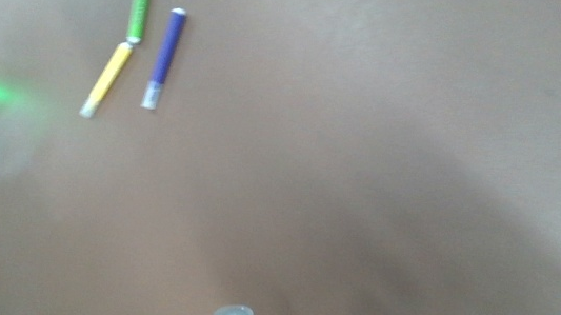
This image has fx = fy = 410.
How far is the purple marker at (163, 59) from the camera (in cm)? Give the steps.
Physical size: about 13.4 cm
Opposite edges: (148, 108), (180, 8)
Size in pixels = sqrt((180 - 148)^2 + (108 - 8)^2) = 105 px
Depth = focal length * physical size / size in pixels = 410 * 13.4 / 105 = 52.3 cm
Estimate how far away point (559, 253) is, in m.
0.276
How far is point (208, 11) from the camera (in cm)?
50.1
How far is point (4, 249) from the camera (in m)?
0.762
